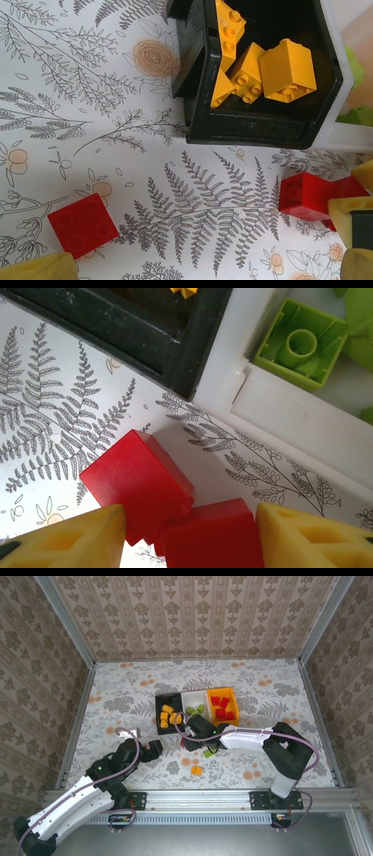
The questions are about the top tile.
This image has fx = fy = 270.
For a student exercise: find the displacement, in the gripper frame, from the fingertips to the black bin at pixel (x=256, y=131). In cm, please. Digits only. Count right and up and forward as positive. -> [+4, +0, +14]
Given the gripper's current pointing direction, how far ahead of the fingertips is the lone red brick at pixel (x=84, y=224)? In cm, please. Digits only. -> 6
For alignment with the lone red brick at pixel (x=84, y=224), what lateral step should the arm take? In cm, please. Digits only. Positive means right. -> -7
